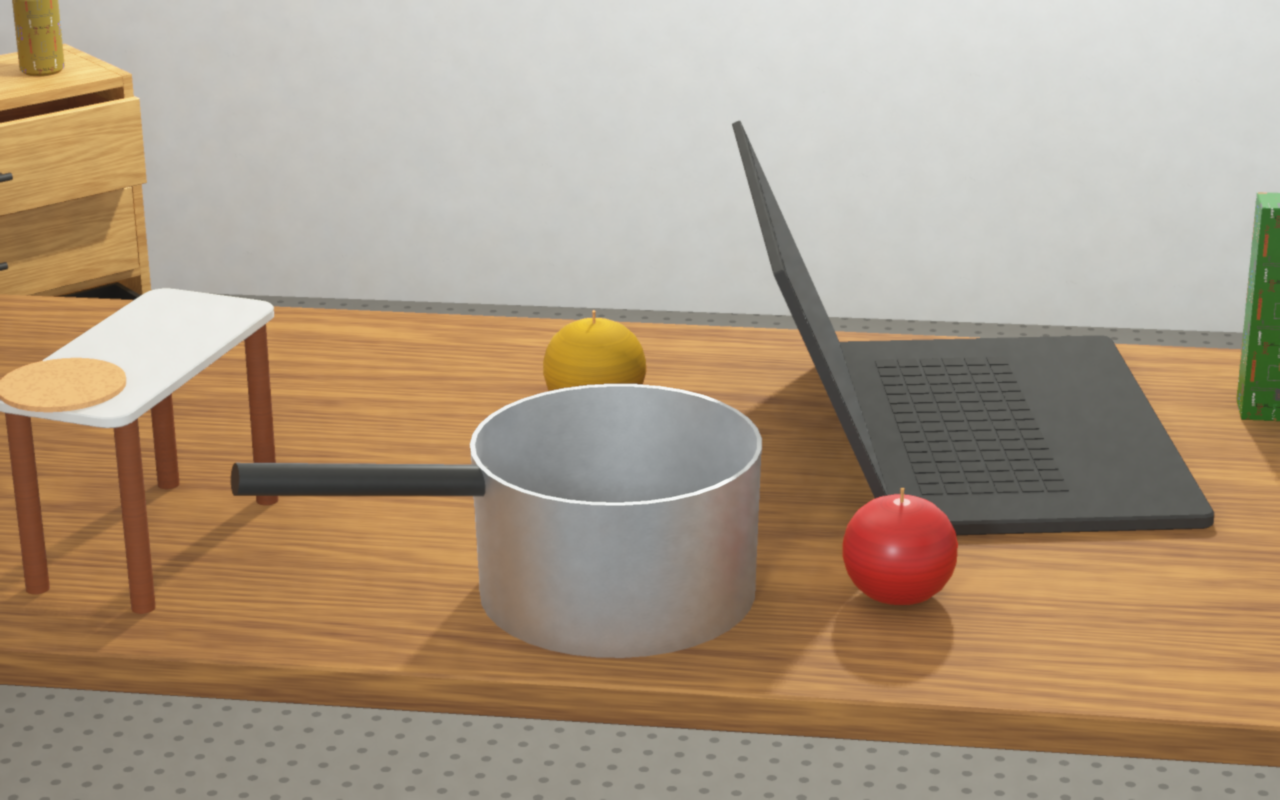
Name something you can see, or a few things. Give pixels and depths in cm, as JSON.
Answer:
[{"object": "laptop", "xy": [990, 417], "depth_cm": 198.8}, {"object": "pot", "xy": [589, 549], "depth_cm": 162.7}]

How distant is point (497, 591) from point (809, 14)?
282.7 centimetres

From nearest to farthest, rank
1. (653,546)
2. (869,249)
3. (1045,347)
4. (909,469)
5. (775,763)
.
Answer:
(653,546) < (909,469) < (1045,347) < (775,763) < (869,249)

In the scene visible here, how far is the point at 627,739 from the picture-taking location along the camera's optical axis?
10.576ft

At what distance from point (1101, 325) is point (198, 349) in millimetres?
3009

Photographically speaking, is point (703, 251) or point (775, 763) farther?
point (703, 251)

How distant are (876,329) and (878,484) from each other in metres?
2.747

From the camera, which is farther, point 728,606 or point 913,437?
point 913,437

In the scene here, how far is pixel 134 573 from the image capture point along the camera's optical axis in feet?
5.605

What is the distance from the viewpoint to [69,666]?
5.498ft

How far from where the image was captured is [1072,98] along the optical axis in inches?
172.12

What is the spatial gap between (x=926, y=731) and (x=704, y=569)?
18.1cm

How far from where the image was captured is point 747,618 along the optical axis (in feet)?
5.608

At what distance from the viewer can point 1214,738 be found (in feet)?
5.188

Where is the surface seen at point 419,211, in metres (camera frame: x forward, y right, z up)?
(4.602, -0.409, 0.350)

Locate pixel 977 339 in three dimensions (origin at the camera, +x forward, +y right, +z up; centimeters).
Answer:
(214.3, 29.1, 5.2)

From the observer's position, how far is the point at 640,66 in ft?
14.571

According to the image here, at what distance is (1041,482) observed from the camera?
1.879m
